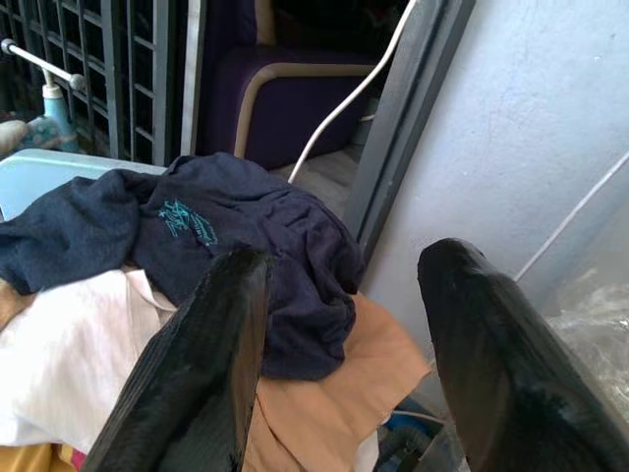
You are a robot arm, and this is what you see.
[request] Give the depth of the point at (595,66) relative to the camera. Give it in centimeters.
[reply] 57.4 centimeters
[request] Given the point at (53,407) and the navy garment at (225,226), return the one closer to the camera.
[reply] The point at (53,407)
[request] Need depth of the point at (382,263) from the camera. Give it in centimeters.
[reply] 91.9 centimeters
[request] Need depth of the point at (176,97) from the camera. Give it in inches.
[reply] 49.1 inches
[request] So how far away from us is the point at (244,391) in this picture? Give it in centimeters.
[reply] 7.1 centimeters
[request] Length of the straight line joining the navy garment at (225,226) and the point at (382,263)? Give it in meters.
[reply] 0.670 meters
